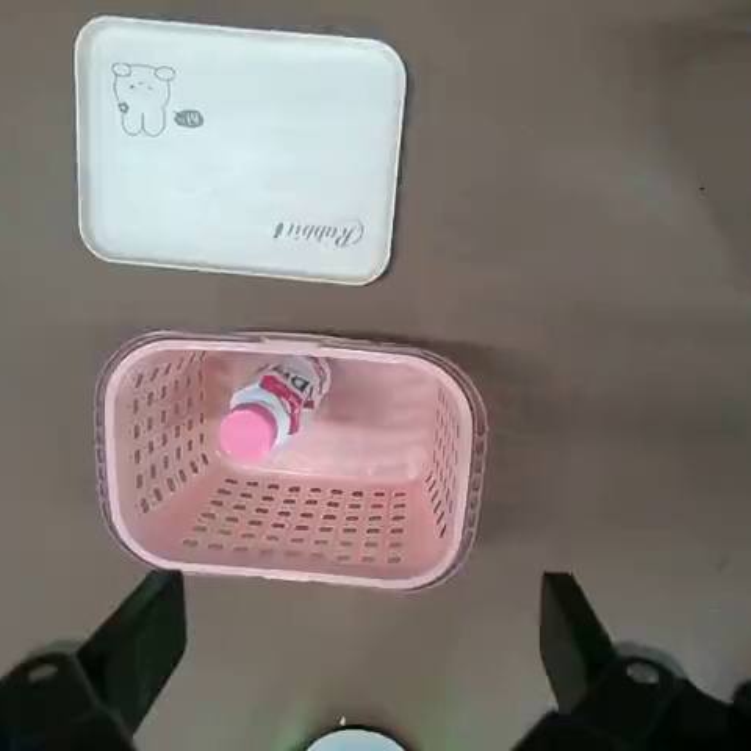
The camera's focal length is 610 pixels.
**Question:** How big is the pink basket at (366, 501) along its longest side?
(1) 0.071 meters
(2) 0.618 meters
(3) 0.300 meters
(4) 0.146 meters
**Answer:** 3

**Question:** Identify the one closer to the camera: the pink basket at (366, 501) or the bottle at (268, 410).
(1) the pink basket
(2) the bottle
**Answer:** 2

